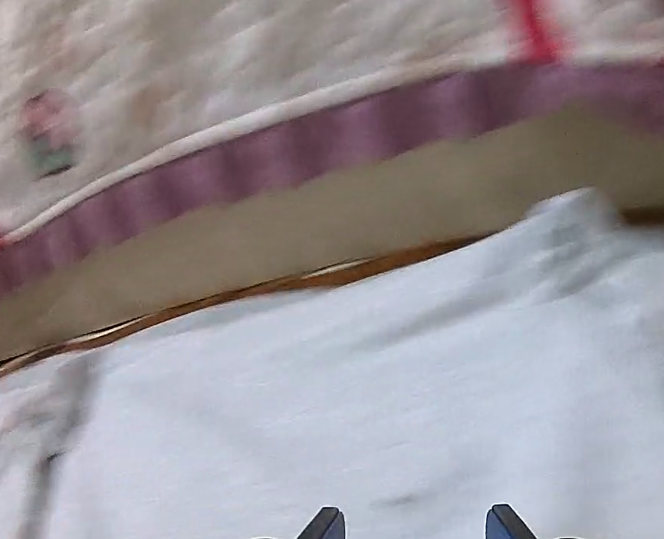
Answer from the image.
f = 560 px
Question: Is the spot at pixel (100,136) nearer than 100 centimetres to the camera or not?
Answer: yes

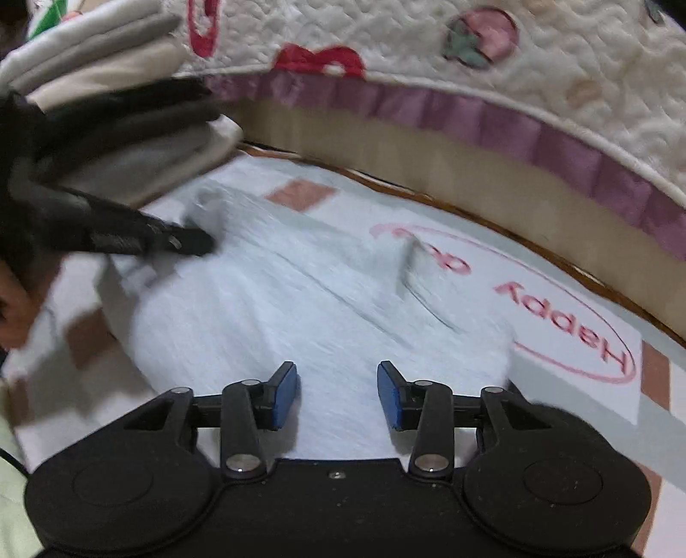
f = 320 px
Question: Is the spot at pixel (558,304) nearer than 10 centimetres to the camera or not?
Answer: no

